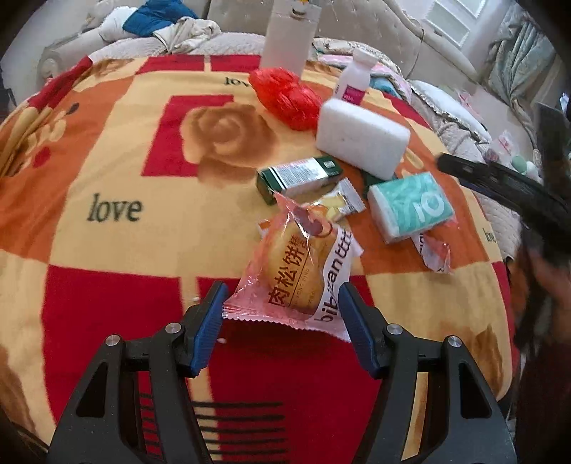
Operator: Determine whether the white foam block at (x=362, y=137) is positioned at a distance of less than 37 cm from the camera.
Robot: yes
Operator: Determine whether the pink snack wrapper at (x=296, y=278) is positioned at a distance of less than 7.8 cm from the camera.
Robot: no
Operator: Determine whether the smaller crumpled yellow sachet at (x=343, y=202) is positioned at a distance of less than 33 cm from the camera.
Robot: yes
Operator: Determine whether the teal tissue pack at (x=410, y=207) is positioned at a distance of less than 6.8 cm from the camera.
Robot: no
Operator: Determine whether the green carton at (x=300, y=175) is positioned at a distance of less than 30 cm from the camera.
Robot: yes
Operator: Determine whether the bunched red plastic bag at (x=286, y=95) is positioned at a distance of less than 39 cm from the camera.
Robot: yes
